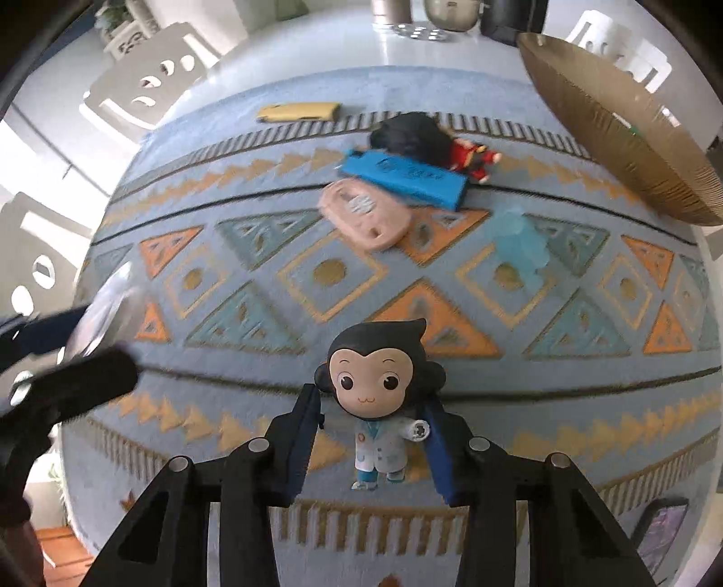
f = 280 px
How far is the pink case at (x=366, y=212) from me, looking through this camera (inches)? 5.7in.
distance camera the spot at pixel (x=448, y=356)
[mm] 129mm.
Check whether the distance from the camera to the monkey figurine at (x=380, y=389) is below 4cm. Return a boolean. False
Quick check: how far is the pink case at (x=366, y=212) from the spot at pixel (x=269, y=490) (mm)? 137mm.
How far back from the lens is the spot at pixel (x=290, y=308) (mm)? 145mm.
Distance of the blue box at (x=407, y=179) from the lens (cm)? 14.9cm.
